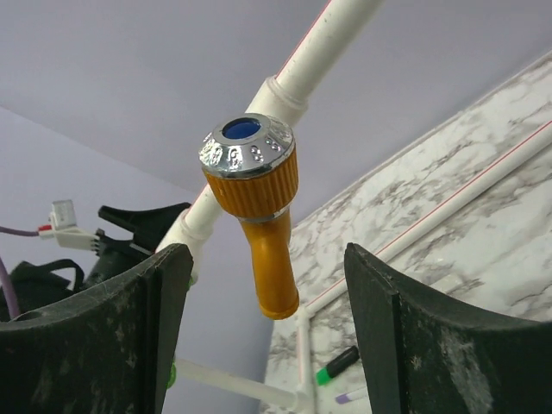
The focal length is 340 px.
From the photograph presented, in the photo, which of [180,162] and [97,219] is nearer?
[97,219]

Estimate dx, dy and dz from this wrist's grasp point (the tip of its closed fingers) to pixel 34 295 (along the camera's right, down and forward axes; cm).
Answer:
(-26.7, 7.6, 22.3)

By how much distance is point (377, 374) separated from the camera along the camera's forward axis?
10.0 centimetres

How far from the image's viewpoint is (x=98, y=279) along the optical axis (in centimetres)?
43.2

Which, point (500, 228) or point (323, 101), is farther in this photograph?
point (323, 101)

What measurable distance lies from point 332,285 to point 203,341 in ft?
1.125

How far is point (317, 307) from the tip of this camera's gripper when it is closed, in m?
0.607

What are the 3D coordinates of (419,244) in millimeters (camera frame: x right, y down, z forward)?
(239, 60, 572)

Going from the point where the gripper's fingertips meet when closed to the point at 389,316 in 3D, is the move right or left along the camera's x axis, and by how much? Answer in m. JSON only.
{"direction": "right", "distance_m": 0.035}

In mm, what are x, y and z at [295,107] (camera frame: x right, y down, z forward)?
(11, -66, 219)

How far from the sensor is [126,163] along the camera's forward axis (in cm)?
90.7

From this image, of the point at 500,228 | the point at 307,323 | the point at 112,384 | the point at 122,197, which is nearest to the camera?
the point at 112,384

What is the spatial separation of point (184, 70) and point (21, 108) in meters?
0.461

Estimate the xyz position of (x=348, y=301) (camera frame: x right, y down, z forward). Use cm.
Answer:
(13.8, 18.1, 66.3)

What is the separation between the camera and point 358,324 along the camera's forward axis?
123 mm

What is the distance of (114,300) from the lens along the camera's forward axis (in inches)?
3.37

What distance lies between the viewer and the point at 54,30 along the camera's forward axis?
2.020 ft

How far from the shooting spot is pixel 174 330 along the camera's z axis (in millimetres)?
128

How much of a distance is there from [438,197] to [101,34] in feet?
2.197

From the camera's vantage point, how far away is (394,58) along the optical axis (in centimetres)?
57.0

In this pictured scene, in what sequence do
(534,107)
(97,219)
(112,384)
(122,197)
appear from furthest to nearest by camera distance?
(122,197), (97,219), (534,107), (112,384)

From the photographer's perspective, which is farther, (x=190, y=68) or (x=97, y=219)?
(x=97, y=219)

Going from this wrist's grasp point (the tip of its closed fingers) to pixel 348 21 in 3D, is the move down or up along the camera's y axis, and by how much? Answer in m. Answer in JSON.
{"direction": "up", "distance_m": 0.127}

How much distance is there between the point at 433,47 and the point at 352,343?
0.523 m

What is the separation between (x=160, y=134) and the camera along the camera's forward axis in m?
0.800

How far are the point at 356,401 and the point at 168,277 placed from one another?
0.532m

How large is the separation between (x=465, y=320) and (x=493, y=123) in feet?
1.967
